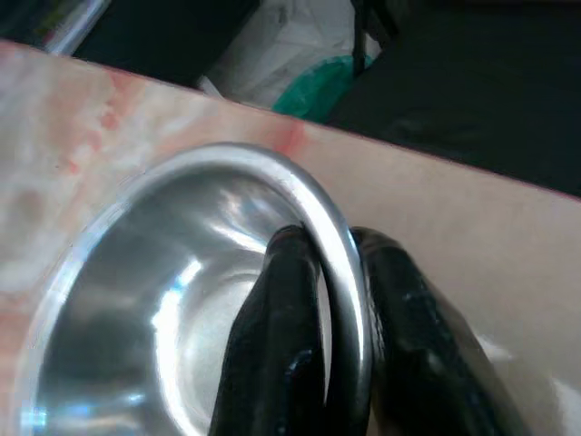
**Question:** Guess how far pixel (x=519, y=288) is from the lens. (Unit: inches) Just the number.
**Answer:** 4

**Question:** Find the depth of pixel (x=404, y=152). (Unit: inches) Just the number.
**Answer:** 6

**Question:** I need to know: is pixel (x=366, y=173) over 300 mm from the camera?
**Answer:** no

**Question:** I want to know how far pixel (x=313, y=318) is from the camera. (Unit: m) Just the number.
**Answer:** 0.06

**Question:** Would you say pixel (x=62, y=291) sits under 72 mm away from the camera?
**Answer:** no

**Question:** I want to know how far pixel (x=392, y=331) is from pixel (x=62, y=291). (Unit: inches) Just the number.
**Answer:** 5

